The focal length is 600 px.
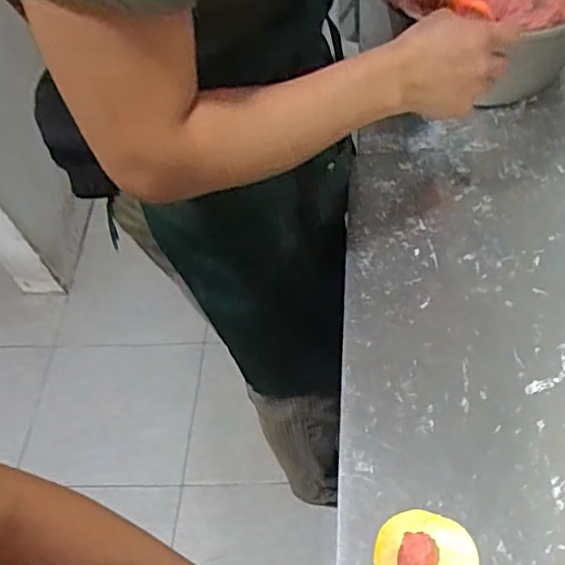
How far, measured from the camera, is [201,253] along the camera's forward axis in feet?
2.490

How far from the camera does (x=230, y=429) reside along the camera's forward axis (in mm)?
1406

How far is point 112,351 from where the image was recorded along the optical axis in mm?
1607

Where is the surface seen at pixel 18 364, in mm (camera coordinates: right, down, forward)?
(-633, 227, 1631)

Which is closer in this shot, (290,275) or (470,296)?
(470,296)

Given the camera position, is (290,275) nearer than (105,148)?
No

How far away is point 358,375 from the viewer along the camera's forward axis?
0.579 metres

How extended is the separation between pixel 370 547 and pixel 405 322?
9.22 inches

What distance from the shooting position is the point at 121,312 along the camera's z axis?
1663mm

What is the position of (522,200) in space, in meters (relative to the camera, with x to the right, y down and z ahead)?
(0.276, -0.089, 0.683)

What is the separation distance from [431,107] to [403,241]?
145 millimetres

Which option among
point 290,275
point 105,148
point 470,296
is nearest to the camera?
point 105,148

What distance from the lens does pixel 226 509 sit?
1.280m

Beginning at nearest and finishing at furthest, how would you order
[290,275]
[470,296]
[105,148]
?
[105,148] < [470,296] < [290,275]

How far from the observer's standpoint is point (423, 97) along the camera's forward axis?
0.565 meters

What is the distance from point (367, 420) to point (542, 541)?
0.192 meters

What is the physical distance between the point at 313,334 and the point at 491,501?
0.435 meters

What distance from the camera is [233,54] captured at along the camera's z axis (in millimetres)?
610

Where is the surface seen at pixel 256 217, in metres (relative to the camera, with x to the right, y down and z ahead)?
(-0.022, -0.063, 0.718)

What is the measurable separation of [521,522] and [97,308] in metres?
1.399

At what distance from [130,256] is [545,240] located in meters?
1.247

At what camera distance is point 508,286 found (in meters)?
0.616
